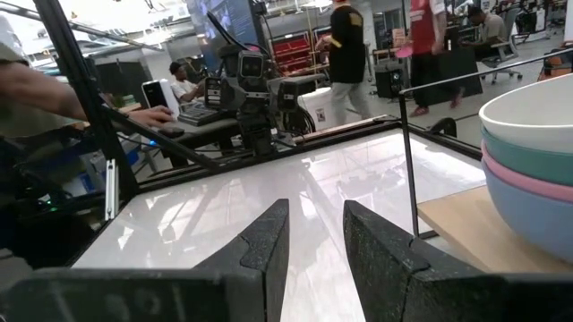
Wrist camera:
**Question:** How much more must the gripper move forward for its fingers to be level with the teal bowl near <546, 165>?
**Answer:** 6.8 cm

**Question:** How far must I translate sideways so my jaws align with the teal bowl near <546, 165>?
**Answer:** right 14.7 cm

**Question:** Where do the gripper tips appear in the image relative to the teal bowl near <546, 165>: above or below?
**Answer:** below

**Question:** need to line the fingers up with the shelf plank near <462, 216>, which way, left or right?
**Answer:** right

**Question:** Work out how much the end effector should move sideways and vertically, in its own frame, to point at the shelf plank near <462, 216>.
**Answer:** right 16.0 cm, down 9.3 cm

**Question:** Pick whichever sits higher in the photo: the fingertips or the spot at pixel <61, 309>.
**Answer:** the fingertips

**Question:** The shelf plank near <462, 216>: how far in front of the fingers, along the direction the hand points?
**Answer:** 15.1 cm

